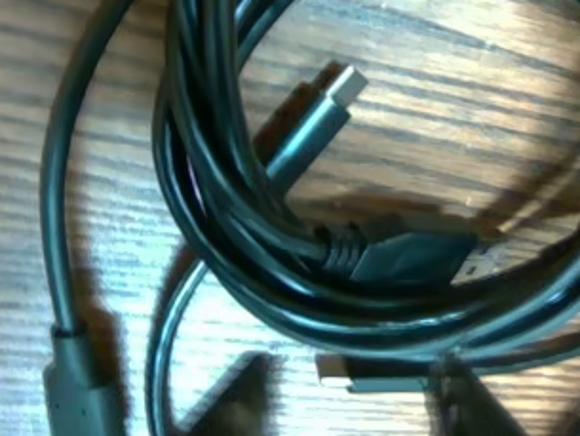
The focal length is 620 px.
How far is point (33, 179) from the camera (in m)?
0.118
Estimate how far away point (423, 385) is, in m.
0.152
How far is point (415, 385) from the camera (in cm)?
15.1
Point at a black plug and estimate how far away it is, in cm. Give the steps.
Position in the image: (82, 391)
Endpoints: (50, 420), (122, 411)
Size in pixels = √((122 - 50)² + (420 - 411)²) = 73 px
Actual size ≈ 1.5 cm
Depth = focal length × actual size / size in pixels = 620 × 1.5 / 73 = 12.7 cm
